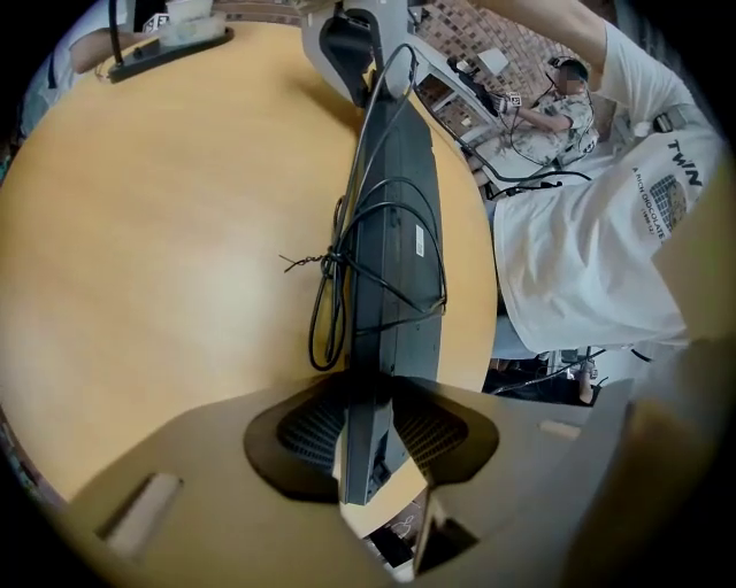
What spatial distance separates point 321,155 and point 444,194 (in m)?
0.204

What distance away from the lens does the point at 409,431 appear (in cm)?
7.7

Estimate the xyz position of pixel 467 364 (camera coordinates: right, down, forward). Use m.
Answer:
(0.170, 0.124, 0.258)

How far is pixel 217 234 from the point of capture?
10.0 cm

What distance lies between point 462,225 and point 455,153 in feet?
0.651

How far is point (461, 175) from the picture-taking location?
0.970 feet

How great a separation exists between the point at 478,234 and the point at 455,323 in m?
0.195

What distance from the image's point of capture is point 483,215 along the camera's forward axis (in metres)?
0.327

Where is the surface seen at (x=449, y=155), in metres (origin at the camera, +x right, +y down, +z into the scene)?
(0.167, -0.278, 0.281)

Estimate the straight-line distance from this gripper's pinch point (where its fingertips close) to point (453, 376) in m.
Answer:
0.192

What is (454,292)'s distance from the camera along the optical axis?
24.3 centimetres

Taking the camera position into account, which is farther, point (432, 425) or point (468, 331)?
point (468, 331)

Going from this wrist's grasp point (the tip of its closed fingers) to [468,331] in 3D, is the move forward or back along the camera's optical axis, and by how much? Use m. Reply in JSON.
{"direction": "forward", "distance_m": 0.152}

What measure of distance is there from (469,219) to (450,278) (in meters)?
0.147

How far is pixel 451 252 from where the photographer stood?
9.64 inches

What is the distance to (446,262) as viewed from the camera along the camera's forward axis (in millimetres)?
236

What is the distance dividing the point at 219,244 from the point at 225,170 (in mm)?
66

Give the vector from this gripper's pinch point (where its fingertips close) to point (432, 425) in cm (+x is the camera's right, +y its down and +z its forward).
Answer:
(1.9, 0.2, -5.1)

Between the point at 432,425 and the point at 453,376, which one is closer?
the point at 432,425

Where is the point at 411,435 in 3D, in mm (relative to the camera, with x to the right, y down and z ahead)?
(23, 77, 75)

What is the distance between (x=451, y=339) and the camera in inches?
9.18

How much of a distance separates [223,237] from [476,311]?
0.356 meters

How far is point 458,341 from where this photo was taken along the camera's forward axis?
0.243 m
